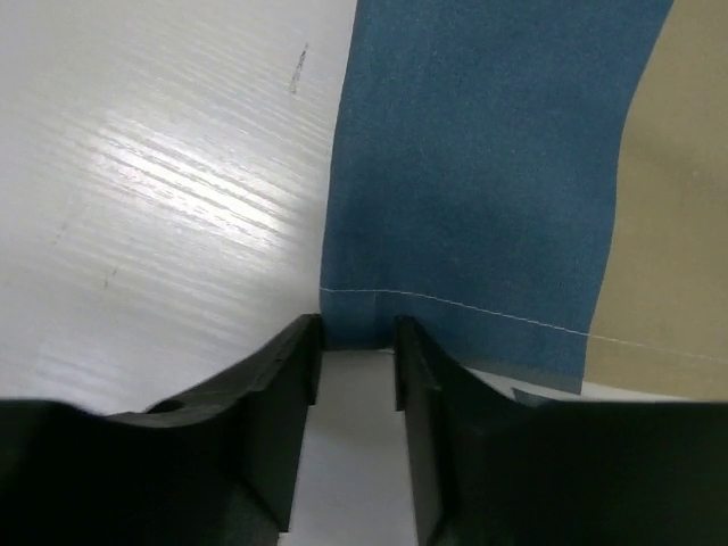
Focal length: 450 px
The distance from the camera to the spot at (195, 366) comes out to 15 cm.
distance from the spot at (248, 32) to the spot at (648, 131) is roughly 13 cm
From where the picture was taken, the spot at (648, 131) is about 14 cm away.
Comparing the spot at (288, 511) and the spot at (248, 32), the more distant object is the spot at (248, 32).
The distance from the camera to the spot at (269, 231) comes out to 15 cm.
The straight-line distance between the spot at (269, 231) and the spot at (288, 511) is 8 cm.
